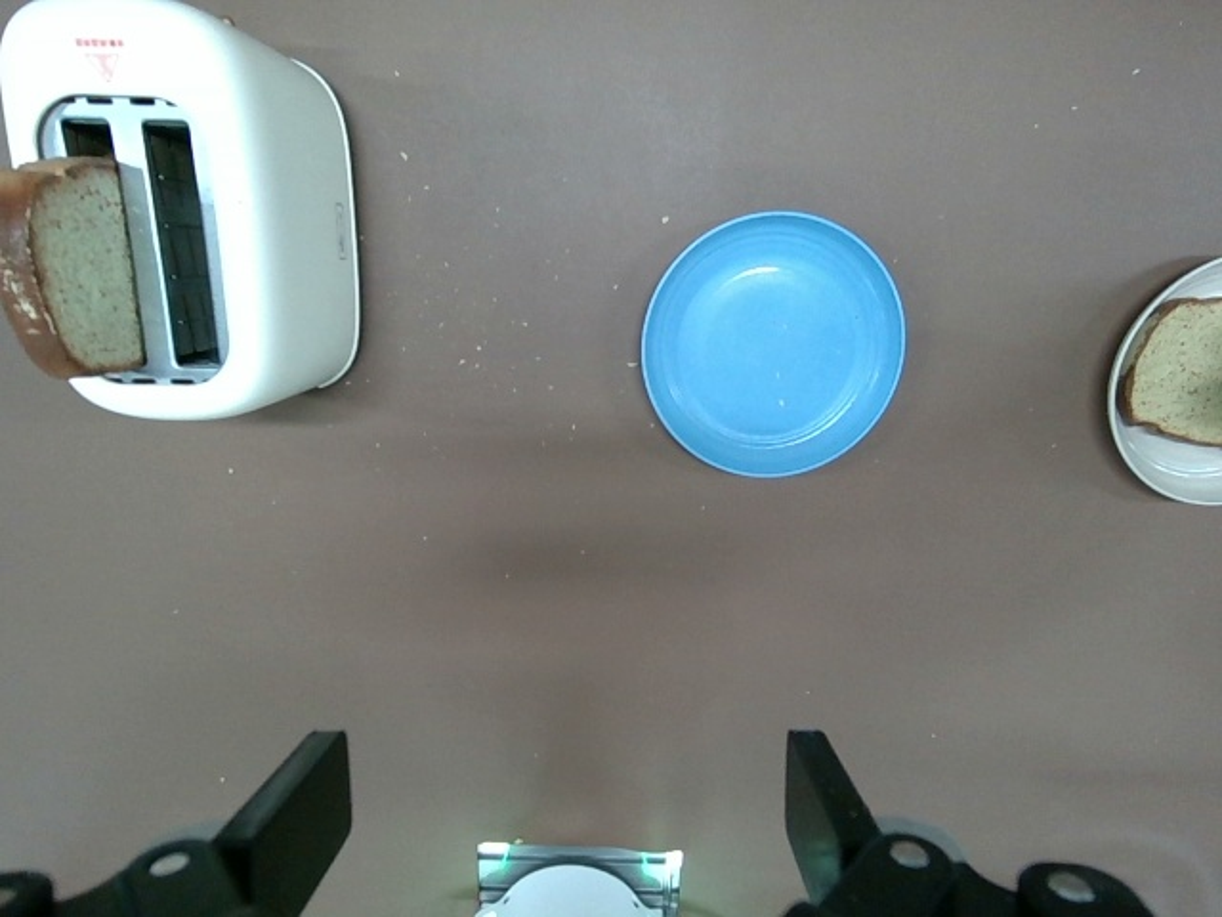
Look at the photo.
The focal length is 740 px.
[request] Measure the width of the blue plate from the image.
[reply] 19.7 cm.
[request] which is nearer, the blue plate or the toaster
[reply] The toaster.
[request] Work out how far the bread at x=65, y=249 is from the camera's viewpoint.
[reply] 35.5 cm.
